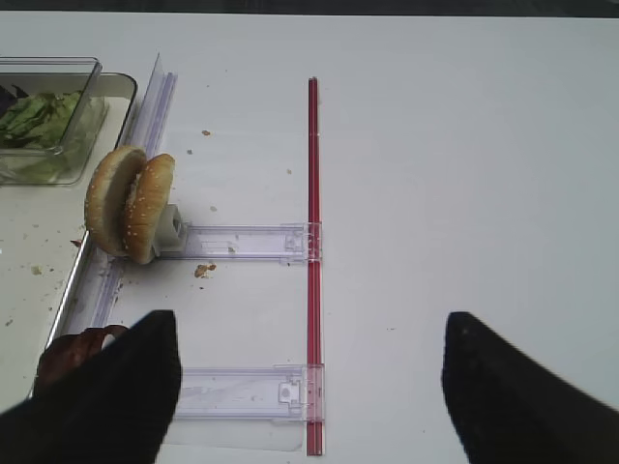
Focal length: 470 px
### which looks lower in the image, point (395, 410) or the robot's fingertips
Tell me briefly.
Point (395, 410) is lower in the image.

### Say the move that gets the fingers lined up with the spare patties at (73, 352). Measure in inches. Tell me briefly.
5.7 in left and 4.3 in down, then it's aligned.

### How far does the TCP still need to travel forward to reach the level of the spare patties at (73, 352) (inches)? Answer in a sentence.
That'd be 5.6 in.

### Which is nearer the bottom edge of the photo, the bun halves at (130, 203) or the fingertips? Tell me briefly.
The fingertips are nearer the bottom of the photo than the bun halves at (130, 203).

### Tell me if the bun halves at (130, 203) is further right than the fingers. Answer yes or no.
no

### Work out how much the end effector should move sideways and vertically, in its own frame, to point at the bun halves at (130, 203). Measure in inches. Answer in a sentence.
To center the bun halves at (130, 203) on the tool axis, the gripper moves 5.2 in left and 1.7 in down.

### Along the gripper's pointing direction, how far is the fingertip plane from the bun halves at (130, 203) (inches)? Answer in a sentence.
The bun halves at (130, 203) are 8.9 in ahead.

